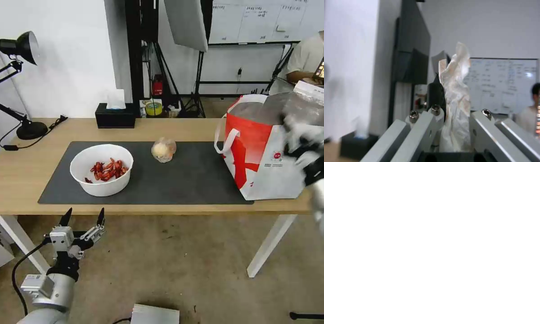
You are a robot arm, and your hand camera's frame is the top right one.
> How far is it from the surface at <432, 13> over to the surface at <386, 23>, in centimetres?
approximately 227.5 cm
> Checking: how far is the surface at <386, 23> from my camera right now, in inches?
approximately 35.9 in
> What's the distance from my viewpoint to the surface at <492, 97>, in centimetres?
approximately 264.1 cm
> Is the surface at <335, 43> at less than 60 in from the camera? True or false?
true
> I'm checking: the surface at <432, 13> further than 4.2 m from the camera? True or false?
false
